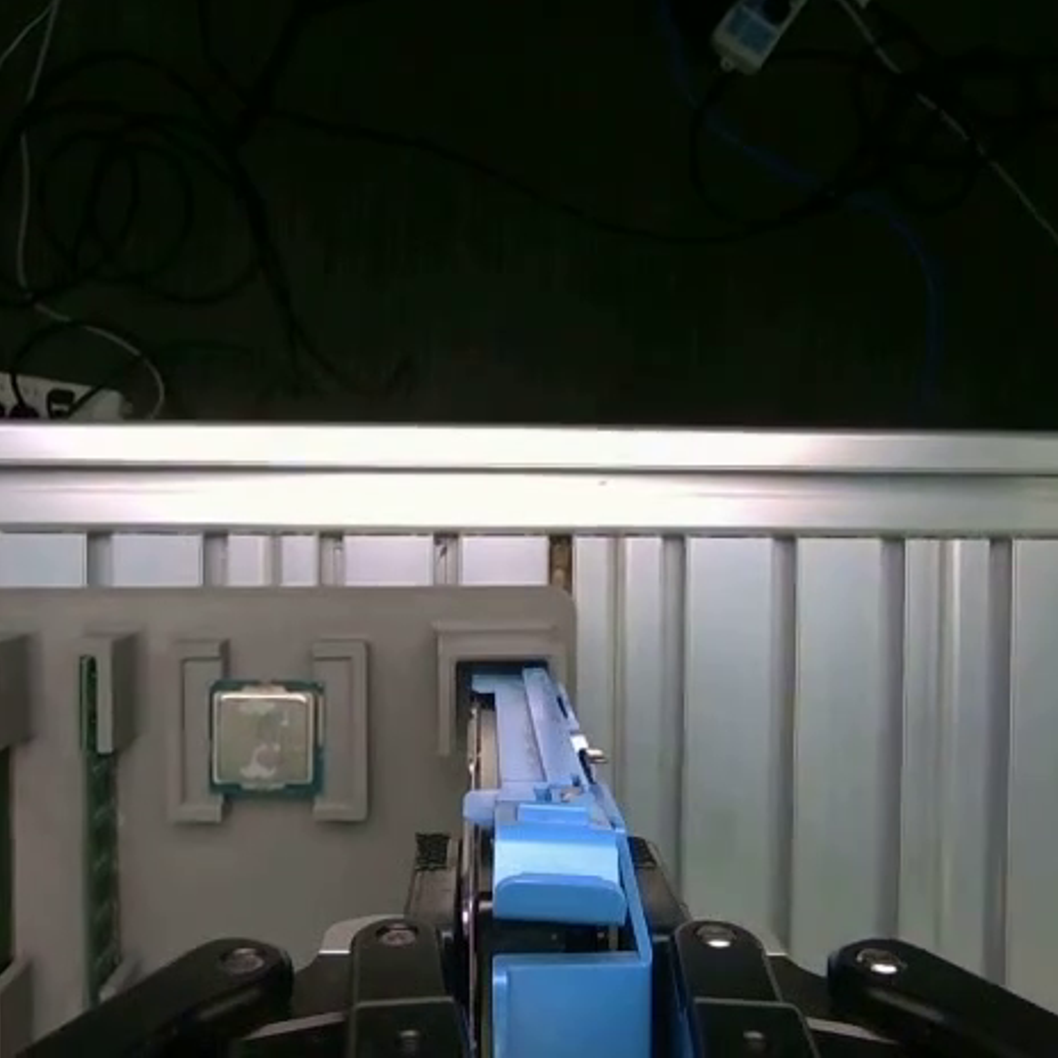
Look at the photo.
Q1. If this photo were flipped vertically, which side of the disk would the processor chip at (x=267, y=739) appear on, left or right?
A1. left

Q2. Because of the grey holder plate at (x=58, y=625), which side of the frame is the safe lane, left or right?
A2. right

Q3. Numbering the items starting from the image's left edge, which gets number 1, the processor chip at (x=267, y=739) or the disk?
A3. the processor chip

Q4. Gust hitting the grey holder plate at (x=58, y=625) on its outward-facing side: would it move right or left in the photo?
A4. right

